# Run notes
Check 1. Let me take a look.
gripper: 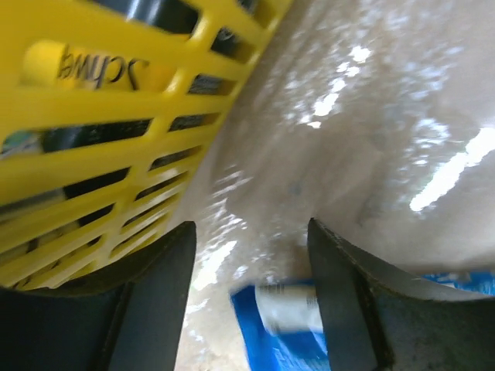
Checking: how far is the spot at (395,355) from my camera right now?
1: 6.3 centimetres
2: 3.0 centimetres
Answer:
1
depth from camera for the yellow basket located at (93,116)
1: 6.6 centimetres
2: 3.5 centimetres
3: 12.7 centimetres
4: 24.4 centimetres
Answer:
1
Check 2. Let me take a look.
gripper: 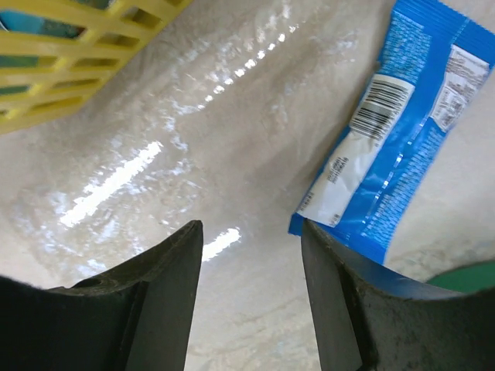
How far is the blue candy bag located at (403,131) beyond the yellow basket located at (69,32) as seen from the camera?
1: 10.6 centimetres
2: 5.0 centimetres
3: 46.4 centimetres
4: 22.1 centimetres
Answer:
2
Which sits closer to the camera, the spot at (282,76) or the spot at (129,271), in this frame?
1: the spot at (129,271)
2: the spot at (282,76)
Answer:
1
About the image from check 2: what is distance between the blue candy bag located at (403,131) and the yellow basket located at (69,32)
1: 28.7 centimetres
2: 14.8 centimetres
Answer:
2
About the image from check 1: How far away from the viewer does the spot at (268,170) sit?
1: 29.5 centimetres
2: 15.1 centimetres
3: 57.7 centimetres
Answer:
2
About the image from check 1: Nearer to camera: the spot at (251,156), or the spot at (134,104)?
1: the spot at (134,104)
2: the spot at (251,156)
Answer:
1
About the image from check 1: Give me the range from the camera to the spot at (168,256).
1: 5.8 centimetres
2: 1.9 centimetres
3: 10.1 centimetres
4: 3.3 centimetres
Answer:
3
